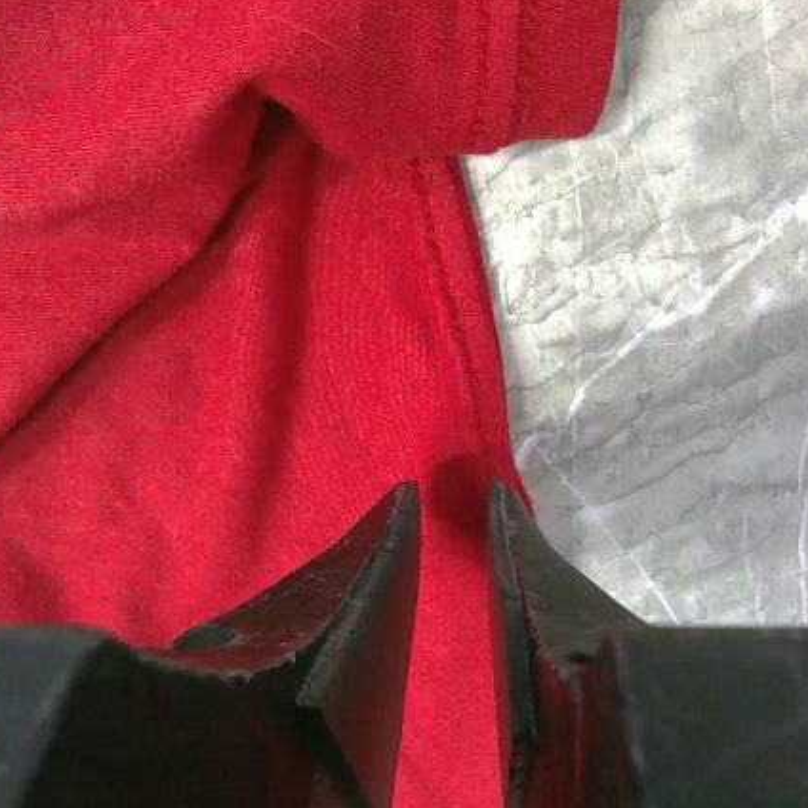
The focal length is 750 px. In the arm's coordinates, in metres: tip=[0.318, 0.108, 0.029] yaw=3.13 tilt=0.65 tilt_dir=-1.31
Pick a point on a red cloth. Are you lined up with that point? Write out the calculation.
Red cloth: at (172, 315)
Spot straight below the gripper: (468, 480)
Offset right in the image ≈ -0.062 m
Offset up in the image ≈ 0.035 m
Image right, in the arm's axes = (cos(yaw), sin(yaw)) = (cos(3.13), sin(3.13)) = (-1.000, 0.012)
Image up, in the arm's axes = (-sin(yaw), cos(yaw)) = (-0.012, -1.000)
Move = offset right * image right + offset up * image up = -0.062 * (-1.000, 0.012) + 0.035 * (-0.012, -1.000) = (0.062, -0.036) m
Target = tip + move = (0.318, 0.108) + (0.062, -0.036) = (0.380, 0.072) m
Length of the move = sqrt(0.062^2 + (-0.036)^2) = 0.072 m
Lined up (within 0.02 m)? 0.072 >= 0.02, so no
